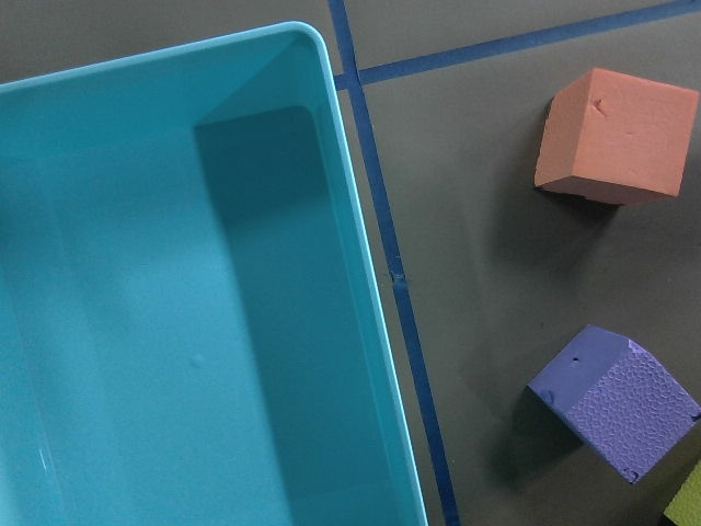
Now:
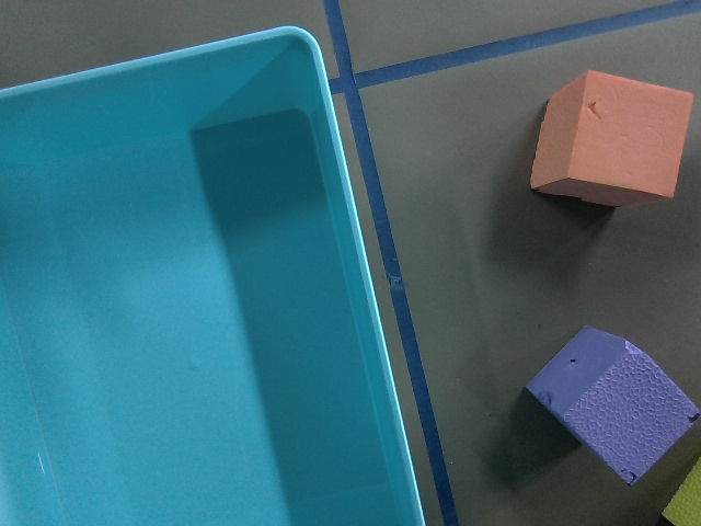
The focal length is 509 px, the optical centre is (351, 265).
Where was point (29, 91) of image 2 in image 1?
[31, 86]
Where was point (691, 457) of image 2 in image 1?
[693, 456]
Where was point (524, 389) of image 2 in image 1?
[526, 388]
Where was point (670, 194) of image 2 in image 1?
[675, 193]
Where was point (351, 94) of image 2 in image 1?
[354, 91]
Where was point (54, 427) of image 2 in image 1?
[55, 424]
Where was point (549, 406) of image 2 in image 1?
[551, 404]
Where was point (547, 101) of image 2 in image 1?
[551, 98]
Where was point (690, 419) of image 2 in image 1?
[693, 418]
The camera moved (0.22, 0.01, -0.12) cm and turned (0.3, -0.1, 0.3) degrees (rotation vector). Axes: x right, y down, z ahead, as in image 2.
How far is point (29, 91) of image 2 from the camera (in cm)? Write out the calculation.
Same point in image 1: (31, 86)
Lens distortion: small
Without the rotation = (31, 86) rotated by (-0.3, 0.1, -0.3) degrees = (32, 91)
Disparity in x = 32 - 29 = 3 px, too small to triangulate
Depth by eye: about 22.9 cm
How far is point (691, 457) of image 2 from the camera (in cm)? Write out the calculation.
Same point in image 1: (693, 456)
Lens distortion: small
Without the rotation = (693, 456) rotated by (-0.3, 0.1, -0.3) degrees = (696, 457)
Disparity in x = 696 - 691 = 5 px, too small to triangulate
Depth by eye: about 35.3 cm
